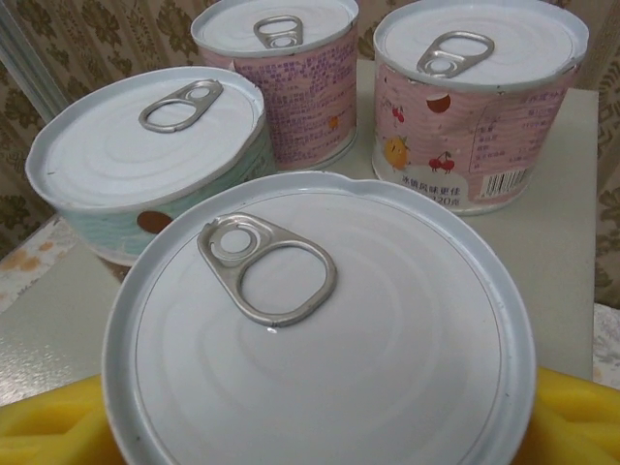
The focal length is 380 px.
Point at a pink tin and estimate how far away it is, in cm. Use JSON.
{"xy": [477, 75], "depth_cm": 12.3}
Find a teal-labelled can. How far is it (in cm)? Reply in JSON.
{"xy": [156, 142], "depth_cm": 11.6}
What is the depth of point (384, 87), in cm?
14.1
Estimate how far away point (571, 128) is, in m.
0.20
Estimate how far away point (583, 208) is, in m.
0.16
